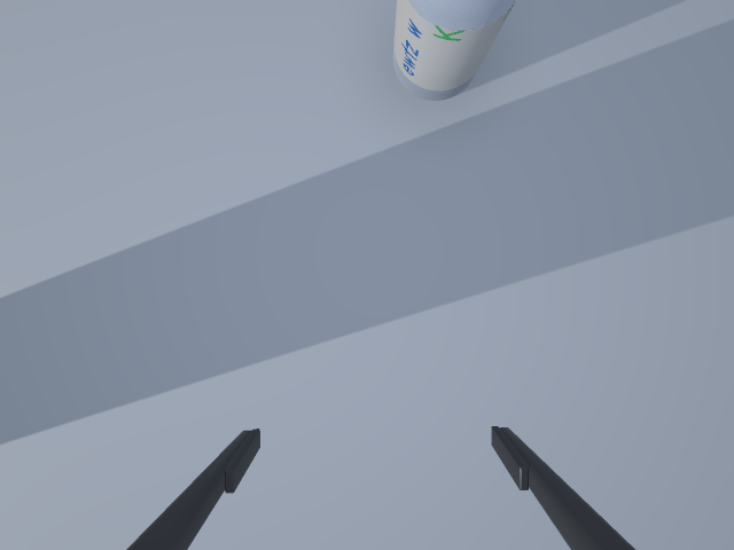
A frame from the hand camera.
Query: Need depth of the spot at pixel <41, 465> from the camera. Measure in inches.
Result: 10.3 inches
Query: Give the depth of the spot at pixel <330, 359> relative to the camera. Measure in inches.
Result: 10.0 inches
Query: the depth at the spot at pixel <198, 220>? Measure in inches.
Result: 9.9 inches
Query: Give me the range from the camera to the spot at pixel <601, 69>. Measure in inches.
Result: 9.5 inches
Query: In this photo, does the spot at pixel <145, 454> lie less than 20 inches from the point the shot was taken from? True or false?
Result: true
